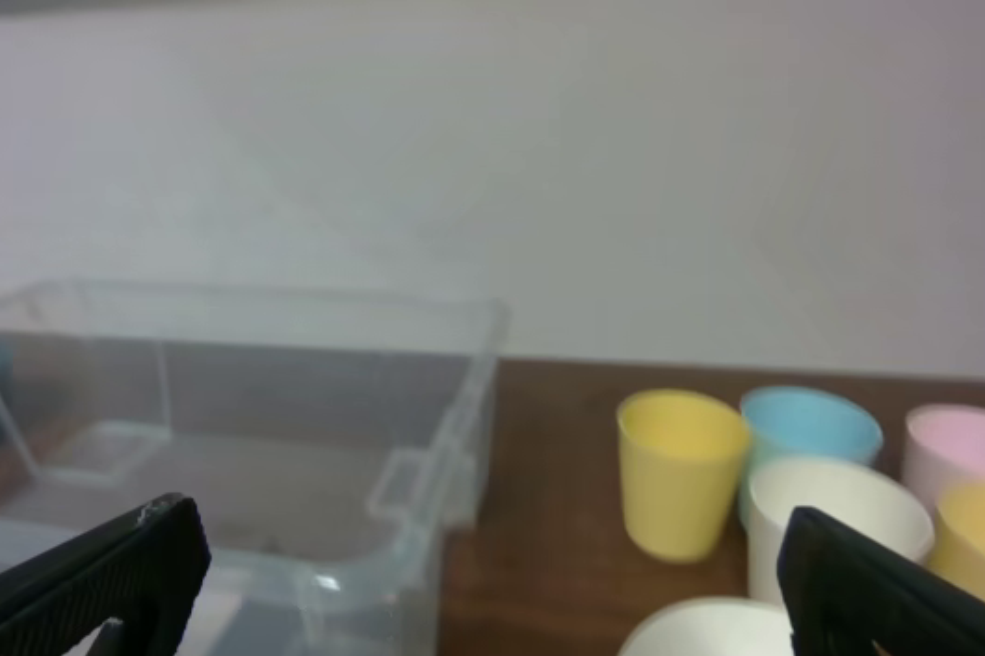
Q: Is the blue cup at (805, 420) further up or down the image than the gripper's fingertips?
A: Up
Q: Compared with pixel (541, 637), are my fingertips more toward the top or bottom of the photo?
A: Top
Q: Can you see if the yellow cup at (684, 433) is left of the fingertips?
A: Nope
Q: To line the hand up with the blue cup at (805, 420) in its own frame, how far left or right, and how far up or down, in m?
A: right 0.202, down 0.138
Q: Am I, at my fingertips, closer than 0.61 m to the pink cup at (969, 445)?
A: Yep
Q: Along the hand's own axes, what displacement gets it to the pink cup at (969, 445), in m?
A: right 0.278, down 0.130, forward 0.216
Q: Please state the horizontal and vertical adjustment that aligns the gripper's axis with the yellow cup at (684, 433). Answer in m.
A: right 0.125, down 0.144
